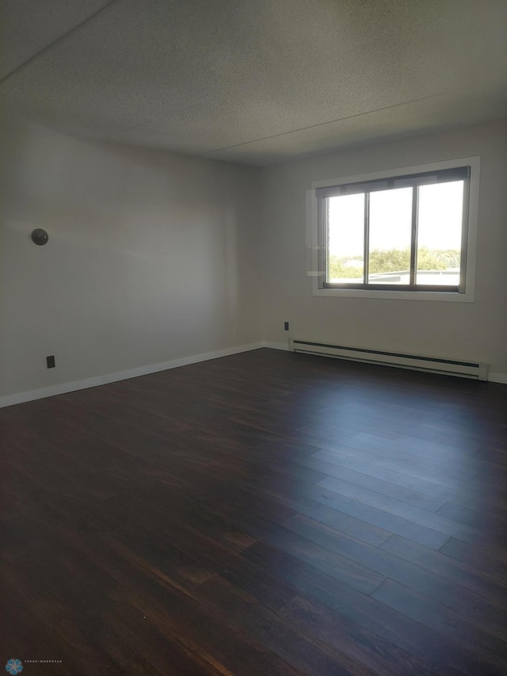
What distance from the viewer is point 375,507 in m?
2.26

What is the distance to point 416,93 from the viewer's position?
3.31 m

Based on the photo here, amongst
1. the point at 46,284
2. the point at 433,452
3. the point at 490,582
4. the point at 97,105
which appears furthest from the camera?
the point at 46,284

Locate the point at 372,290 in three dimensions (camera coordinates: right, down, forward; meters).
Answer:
(1.34, -0.53, 5.18)

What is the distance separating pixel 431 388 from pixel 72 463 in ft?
10.1

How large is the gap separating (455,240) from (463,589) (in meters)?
3.58

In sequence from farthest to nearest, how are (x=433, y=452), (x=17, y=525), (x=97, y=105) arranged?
1. (x=97, y=105)
2. (x=433, y=452)
3. (x=17, y=525)

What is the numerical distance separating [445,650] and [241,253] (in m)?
4.99

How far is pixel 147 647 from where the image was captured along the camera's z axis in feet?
4.81

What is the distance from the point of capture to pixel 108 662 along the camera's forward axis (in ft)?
4.64

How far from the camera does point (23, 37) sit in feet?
7.90

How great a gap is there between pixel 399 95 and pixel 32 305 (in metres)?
3.41

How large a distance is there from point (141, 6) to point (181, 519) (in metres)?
2.40

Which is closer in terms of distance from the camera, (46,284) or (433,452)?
(433,452)

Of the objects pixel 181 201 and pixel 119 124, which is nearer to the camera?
pixel 119 124

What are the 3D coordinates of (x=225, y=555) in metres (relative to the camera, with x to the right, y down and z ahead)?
(-0.12, 0.90, 1.91)

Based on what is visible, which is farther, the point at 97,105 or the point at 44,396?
the point at 44,396

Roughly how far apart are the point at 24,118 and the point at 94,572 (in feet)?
11.7

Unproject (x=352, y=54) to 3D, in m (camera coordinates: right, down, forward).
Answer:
(0.57, -1.63, 2.64)

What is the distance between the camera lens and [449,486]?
2.44 meters

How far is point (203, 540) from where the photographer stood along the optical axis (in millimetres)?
2020

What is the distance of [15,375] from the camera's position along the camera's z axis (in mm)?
3988

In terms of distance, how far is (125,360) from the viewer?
4.80 m
